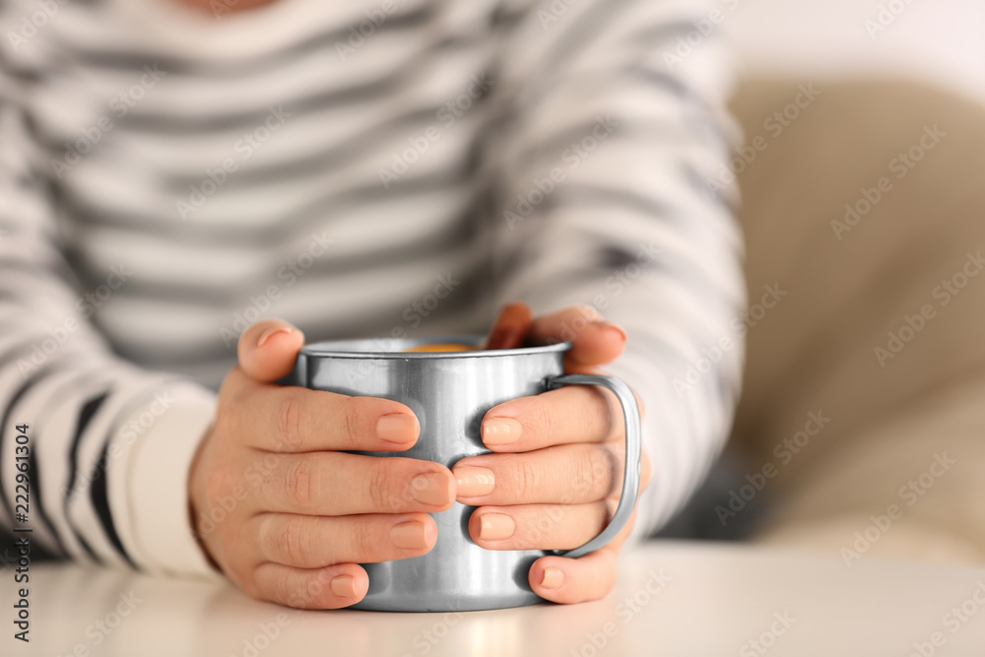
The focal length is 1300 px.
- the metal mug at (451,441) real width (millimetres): 88
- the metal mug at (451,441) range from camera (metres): 0.404
